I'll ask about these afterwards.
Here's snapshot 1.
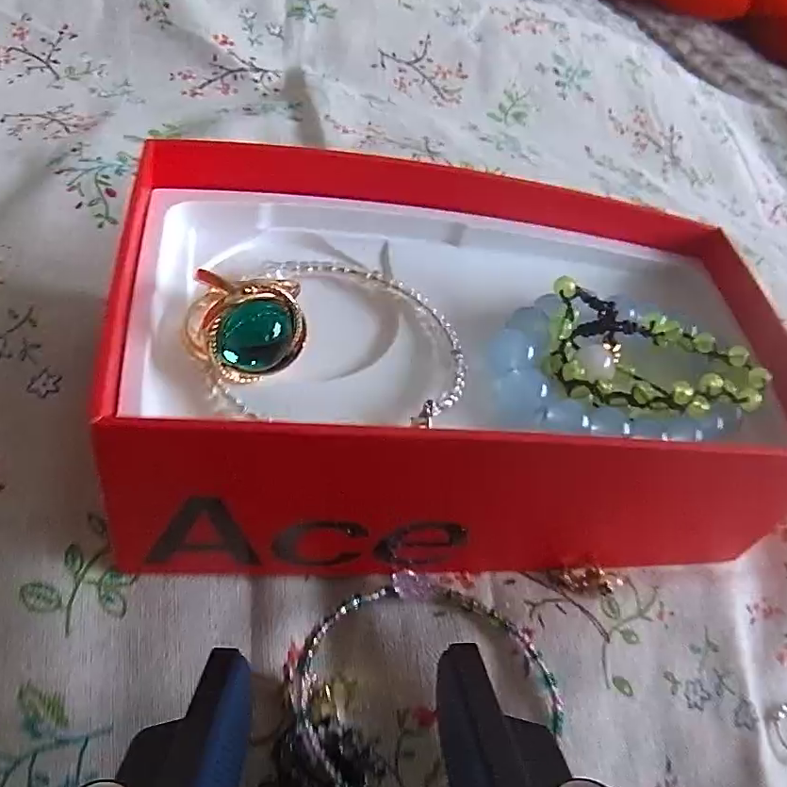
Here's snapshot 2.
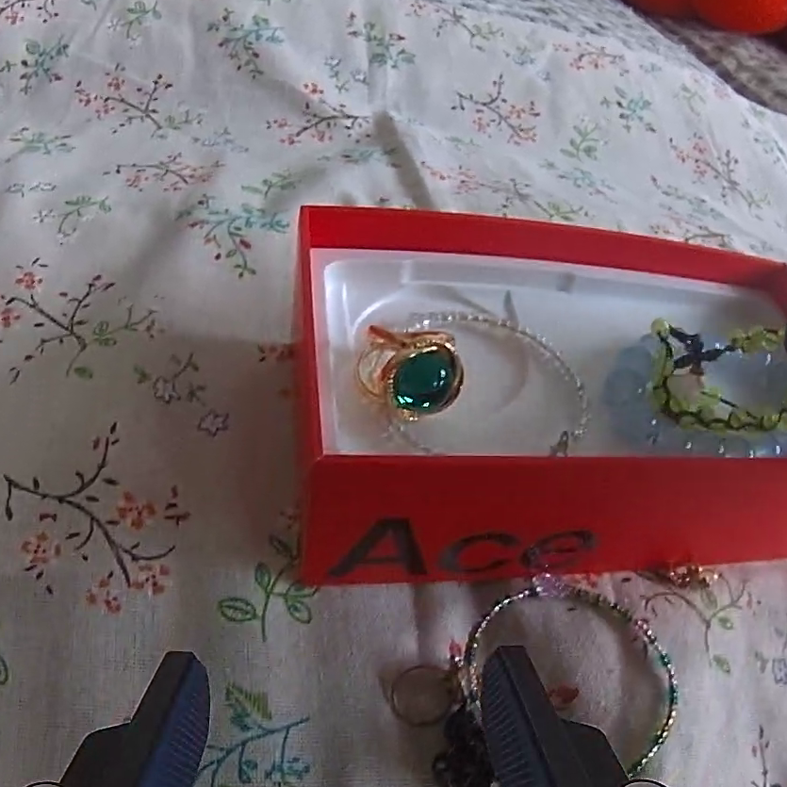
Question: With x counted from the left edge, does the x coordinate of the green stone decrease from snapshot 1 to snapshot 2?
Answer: No

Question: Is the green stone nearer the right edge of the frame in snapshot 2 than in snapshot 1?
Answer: Yes

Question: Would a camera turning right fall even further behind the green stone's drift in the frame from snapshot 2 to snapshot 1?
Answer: Yes

